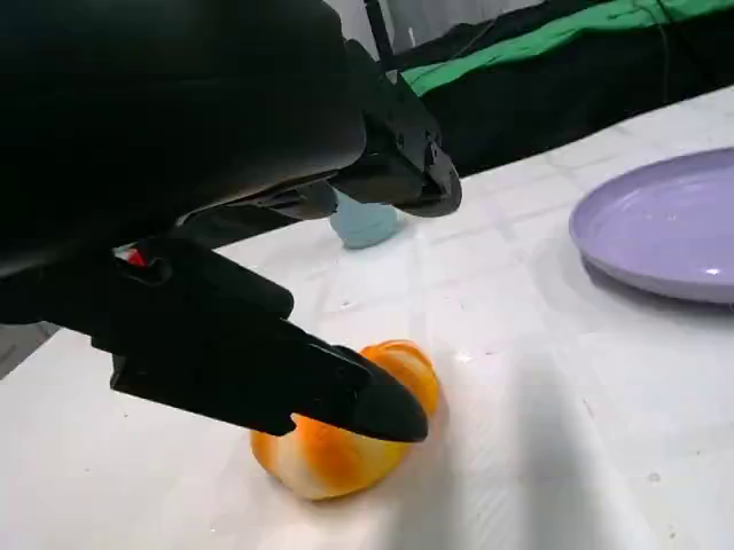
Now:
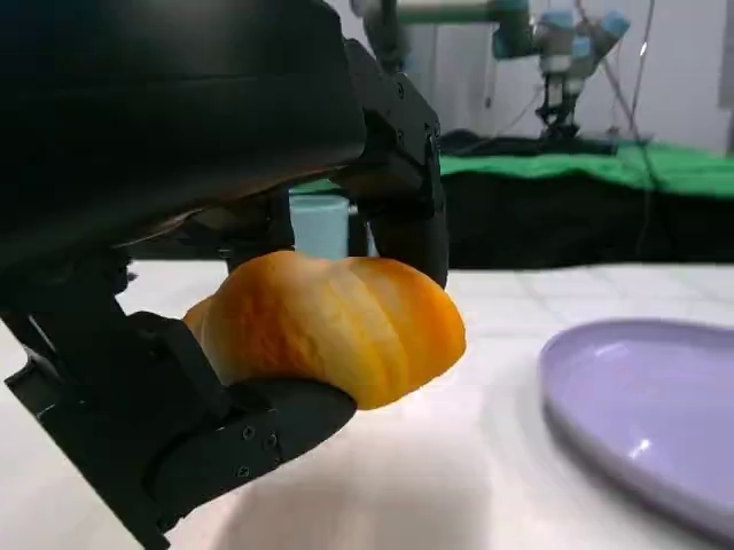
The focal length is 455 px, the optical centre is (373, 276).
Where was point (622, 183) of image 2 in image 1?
[631, 28]
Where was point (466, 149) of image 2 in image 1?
[468, 46]
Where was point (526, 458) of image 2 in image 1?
[573, 300]
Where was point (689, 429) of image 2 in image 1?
[707, 241]
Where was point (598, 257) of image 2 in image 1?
[625, 111]
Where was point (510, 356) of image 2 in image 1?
[549, 229]
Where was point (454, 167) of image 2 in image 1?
[460, 70]
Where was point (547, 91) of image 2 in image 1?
out of view
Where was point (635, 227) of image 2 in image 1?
[657, 68]
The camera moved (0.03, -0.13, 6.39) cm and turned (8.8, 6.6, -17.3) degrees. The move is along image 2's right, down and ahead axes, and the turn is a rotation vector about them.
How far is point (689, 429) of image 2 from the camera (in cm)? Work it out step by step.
Match in image 1: (707, 241)
Lens distortion: small
Corrected for the turn = (707, 241) rotated by (-8.8, -6.6, 17.3) degrees = (623, 398)
Disparity in x = 623 − 689 = -66 px
Pixels from centre = 623 − 373 = 250 px
Depth = (focal length × move right − pixels from centre × move ahead) / disparity = (455 × 0.03 − 250 × 6.39) / (-66) = (13.65 − 1597.5) / (-66) = -1583.85 / (-66) = 24.0 cm
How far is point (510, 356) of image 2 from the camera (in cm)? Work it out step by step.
Match in image 1: (549, 229)
Lens distortion: small
Corrected for the turn = (549, 229) rotated by (-8.8, -6.6, 17.3) degrees = (488, 344)
Disparity in x = 488 − 510 = -22 px
Pixels from centre = 488 − 373 = 115 px
Depth = (focal length × move right − pixels from centre × move ahead) / disparity = (455 × 0.03 − 115 × 6.39) / (-22) = (13.65 − 734.85) / (-22) = -721.2 / (-22) = 32.8 cm
